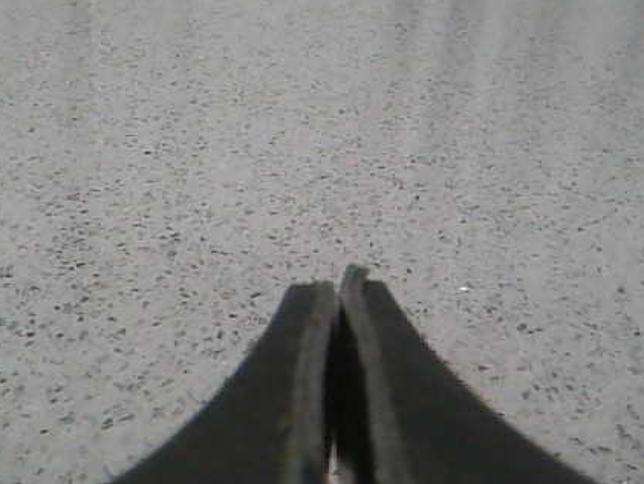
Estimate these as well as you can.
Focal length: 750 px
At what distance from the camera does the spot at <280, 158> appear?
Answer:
Around 29.1 cm.
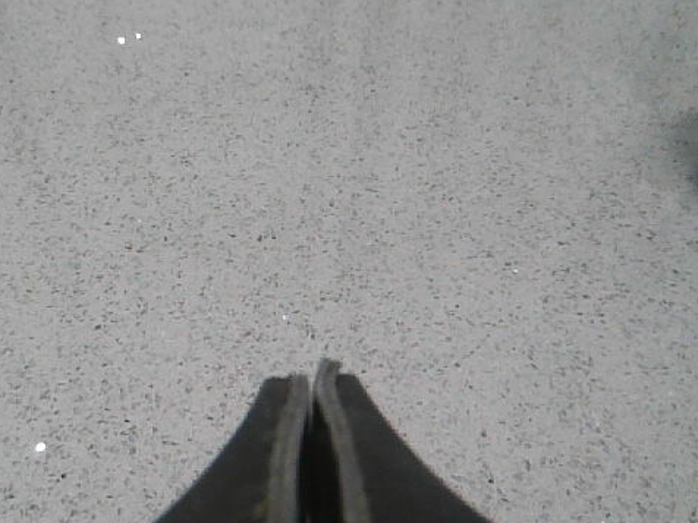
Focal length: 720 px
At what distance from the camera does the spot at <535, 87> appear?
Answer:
Around 45.4 cm.
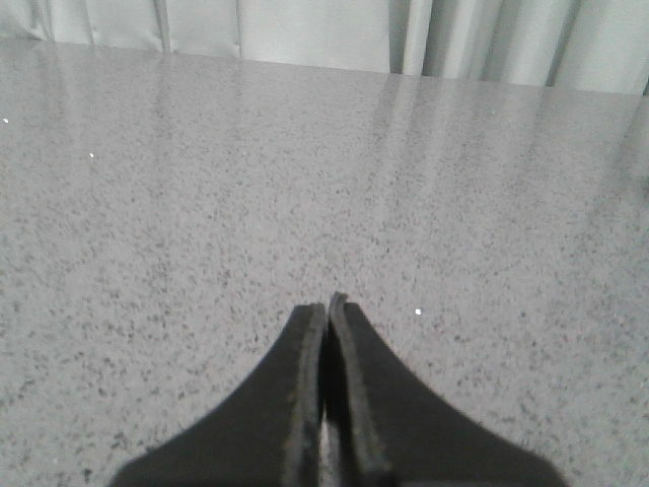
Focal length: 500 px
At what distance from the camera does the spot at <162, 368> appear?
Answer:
Around 18.6 cm.
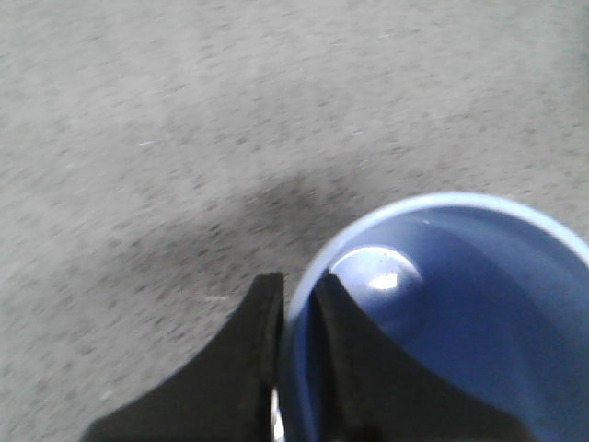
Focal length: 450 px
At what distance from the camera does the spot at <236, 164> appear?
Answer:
Around 23.7 cm.
